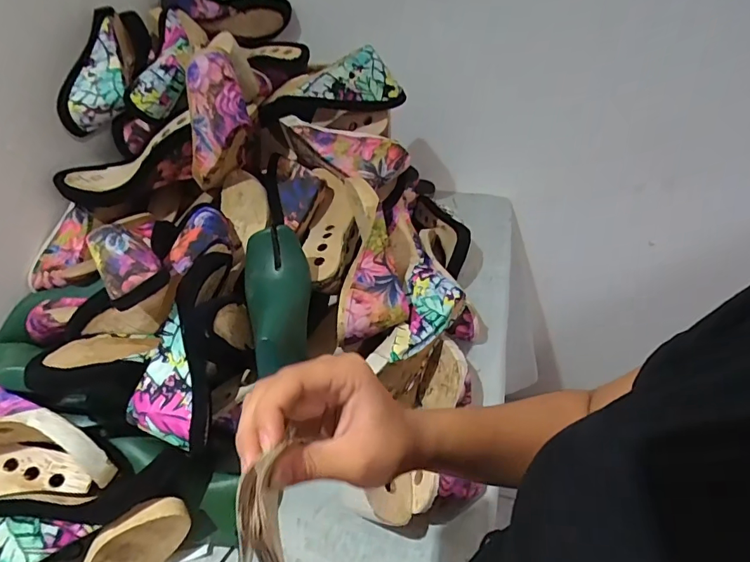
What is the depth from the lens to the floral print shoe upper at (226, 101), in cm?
60.6
